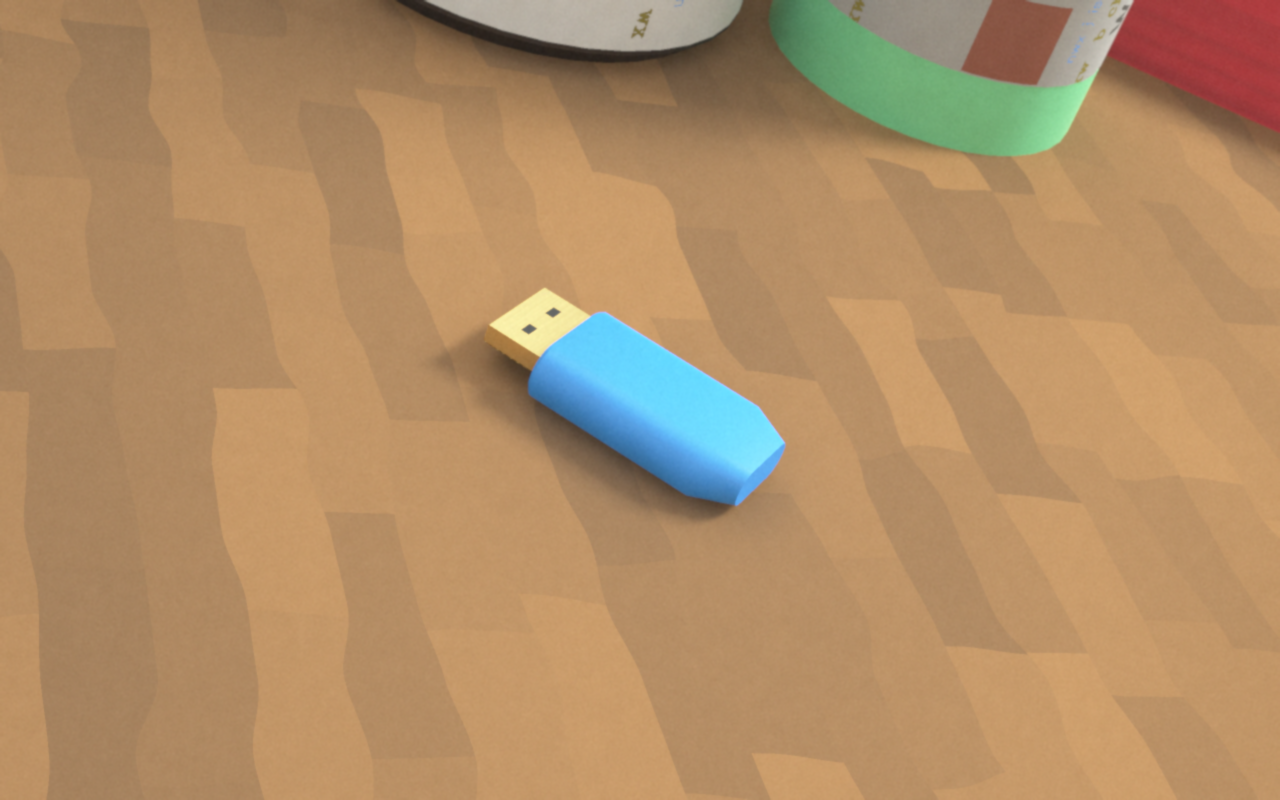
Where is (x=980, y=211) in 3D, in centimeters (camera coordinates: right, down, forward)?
(5.9, -3.3, 35.1)

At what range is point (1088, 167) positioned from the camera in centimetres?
37.8

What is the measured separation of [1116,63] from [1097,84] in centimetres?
1.5

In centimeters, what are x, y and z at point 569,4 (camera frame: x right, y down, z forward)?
(-1.2, -6.6, 33.7)

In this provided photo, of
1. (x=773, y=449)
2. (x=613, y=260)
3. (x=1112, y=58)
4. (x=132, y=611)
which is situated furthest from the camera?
(x=1112, y=58)

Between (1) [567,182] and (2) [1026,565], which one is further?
(1) [567,182]

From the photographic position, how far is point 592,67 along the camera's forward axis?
34.9 centimetres

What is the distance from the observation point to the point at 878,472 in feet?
0.92

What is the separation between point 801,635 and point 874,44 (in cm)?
14.5

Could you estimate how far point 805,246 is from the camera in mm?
323

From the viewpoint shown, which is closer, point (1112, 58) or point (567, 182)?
point (567, 182)

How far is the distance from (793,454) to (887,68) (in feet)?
0.35

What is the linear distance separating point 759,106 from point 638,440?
11.3 cm

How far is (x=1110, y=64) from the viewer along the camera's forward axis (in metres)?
0.42

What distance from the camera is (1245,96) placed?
16.41 inches

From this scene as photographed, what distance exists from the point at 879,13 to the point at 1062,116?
43 millimetres

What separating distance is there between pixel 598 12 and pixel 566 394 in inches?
3.88

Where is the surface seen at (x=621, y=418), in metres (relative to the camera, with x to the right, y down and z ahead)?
(-0.002, 0.002, 0.262)

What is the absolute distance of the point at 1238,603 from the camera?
0.928 feet

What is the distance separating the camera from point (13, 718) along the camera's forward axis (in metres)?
0.20

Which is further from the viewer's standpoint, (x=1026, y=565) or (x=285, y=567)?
(x=1026, y=565)

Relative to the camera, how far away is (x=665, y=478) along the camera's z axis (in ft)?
0.86

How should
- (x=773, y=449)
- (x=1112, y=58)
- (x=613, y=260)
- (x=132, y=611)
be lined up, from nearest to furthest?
(x=132, y=611) → (x=773, y=449) → (x=613, y=260) → (x=1112, y=58)
